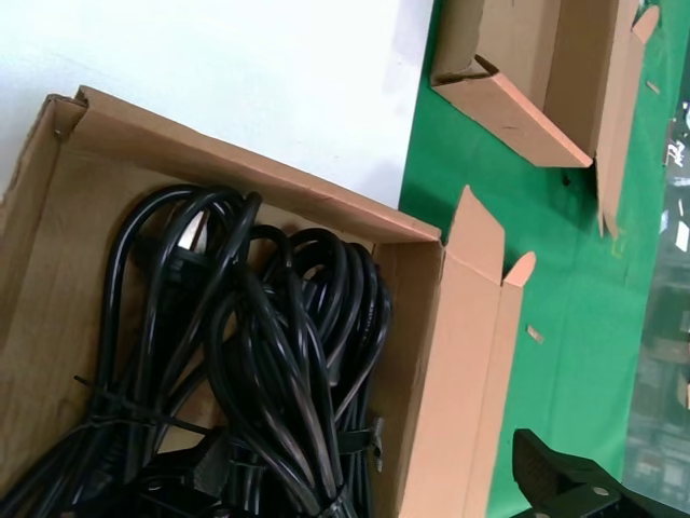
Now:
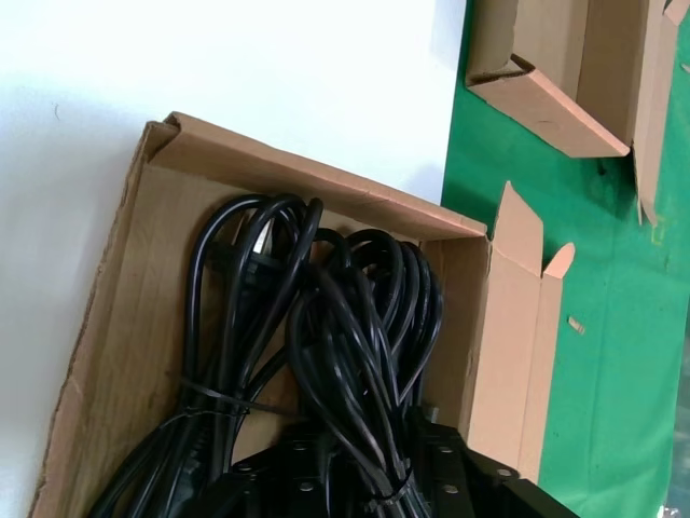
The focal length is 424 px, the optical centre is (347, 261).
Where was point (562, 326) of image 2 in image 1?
[520, 335]
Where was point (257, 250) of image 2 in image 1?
[184, 246]
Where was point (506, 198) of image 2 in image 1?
[464, 203]
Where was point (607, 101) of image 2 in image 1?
[573, 112]
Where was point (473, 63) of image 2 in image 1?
[438, 62]
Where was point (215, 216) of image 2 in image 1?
[140, 207]
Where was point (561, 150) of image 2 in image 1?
[525, 157]
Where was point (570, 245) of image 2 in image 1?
[531, 254]
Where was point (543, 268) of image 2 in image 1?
[504, 276]
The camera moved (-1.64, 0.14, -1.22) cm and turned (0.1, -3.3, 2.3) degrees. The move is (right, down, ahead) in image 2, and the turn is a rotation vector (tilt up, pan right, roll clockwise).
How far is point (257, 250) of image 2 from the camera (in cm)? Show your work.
In image 1: (184, 246)
Lens distortion: small
Corrected for the turn = (184, 246) rotated by (-0.1, 3.3, -2.3) degrees = (211, 253)
Shift in x = 211 - 257 = -46 px
Pixels from centre = 211 - 347 = -136 px
Depth = (focal length · move right - pixels from centre · move ahead) / shift = (424 · (-1.64) - (-136) · (-1.22)) / (-46) = (-695.36 - 165.92) / (-46) = -861.28 / (-46) = 18.7 cm
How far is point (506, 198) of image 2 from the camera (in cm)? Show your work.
In image 1: (464, 203)
Lens distortion: small
Corrected for the turn = (464, 203) rotated by (-0.1, 3.3, -2.3) degrees = (488, 198)
Shift in x = 488 - 506 = -18 px
Pixels from centre = 488 - 347 = 141 px
Depth = (focal length · move right - pixels from centre · move ahead) / shift = (424 · (-1.64) - 141 · (-1.22)) / (-18) = (-695.36 - (-172.02)) / (-18) = -523.34 / (-18) = 29.1 cm
